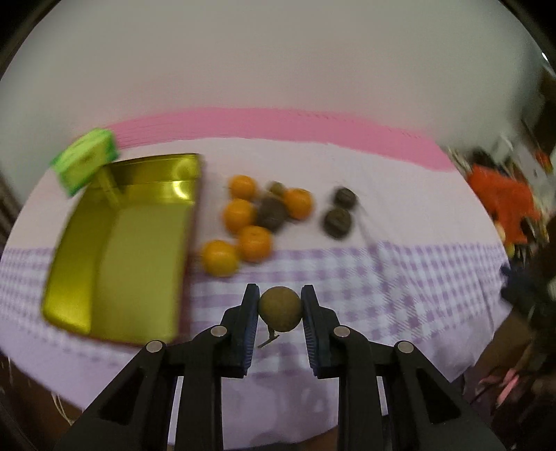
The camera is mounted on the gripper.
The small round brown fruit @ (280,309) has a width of 22 millimetres.
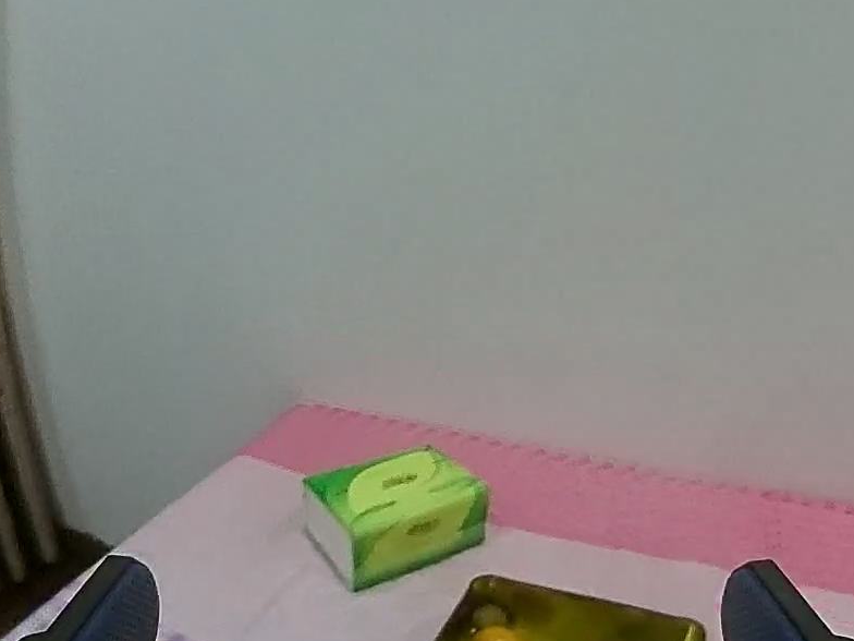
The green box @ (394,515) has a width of 100 millimetres.
